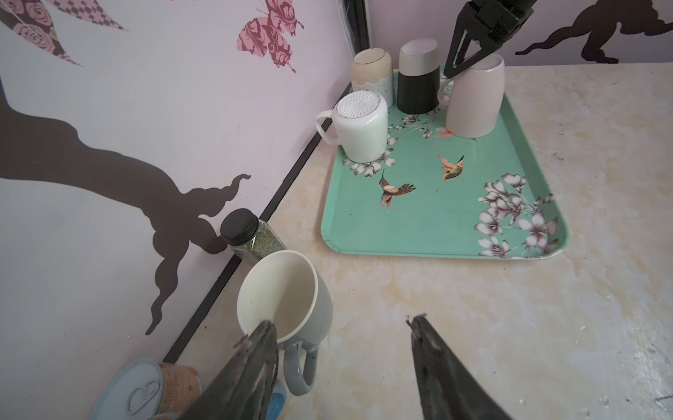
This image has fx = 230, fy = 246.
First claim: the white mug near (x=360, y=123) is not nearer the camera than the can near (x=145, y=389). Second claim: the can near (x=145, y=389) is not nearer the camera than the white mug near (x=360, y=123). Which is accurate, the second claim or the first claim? The first claim
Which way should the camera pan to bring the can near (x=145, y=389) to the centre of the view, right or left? Left
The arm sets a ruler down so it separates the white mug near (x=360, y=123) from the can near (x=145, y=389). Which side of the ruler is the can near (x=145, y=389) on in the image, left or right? Left
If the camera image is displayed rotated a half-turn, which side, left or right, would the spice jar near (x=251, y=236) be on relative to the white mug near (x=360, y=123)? Right
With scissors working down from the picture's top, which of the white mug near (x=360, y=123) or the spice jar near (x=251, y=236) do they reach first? The white mug
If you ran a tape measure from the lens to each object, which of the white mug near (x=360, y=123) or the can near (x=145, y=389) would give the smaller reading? The can
